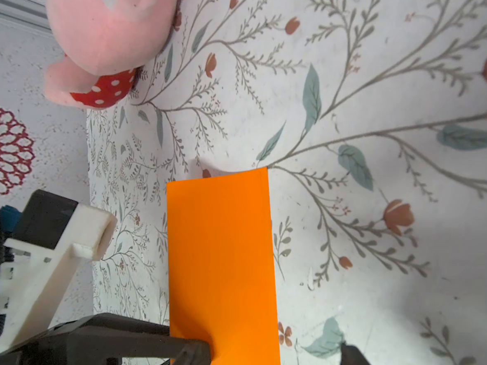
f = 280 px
(1) If the gripper swept sideways toward the pink plush toy, which of its sides, left or right, would the gripper reach last, as seen from the camera?
Solution: Left.
(2) Sweeping right in the camera image, does the gripper travel away from or toward the pink plush toy?
Solution: Away from.
